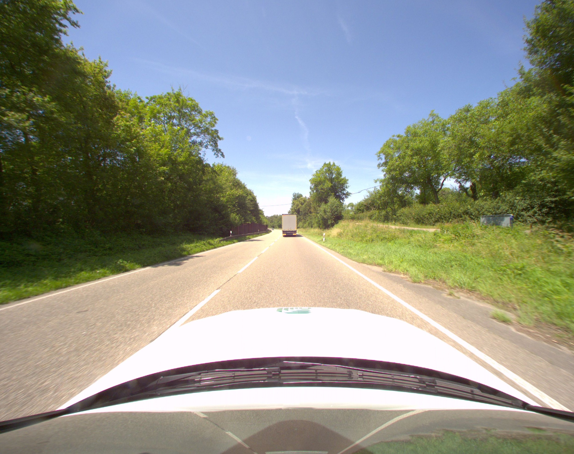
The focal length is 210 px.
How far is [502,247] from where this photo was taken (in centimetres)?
659

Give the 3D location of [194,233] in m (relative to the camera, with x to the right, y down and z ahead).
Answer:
(-10.58, 0.86, 23.48)

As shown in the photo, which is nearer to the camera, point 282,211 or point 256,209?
point 282,211

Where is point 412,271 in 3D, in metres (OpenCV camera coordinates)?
(3.64, 1.35, 6.43)

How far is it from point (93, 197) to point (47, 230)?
2.56 m

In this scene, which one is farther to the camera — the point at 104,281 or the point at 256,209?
the point at 256,209

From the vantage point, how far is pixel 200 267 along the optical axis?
869cm

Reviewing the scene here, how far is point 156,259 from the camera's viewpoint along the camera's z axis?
33.7 feet

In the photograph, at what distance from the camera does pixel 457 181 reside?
2668 centimetres

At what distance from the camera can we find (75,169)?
36.0 feet

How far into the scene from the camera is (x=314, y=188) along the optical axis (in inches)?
1950

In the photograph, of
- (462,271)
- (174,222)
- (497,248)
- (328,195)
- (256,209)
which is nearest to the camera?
(462,271)

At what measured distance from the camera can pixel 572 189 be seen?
5676mm

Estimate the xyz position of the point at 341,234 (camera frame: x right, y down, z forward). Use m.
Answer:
(5.89, 1.01, 24.93)

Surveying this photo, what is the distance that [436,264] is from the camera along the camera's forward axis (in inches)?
263

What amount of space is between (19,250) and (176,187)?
649 inches

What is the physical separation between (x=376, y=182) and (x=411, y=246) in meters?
26.0

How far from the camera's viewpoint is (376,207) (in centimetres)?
4984

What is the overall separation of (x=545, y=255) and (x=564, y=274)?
1331 millimetres

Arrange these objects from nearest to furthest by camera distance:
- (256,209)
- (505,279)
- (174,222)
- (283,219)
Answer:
(505,279) → (174,222) → (283,219) → (256,209)

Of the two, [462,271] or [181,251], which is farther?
[181,251]

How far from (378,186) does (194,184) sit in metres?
31.2

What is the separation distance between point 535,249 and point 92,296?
11188mm
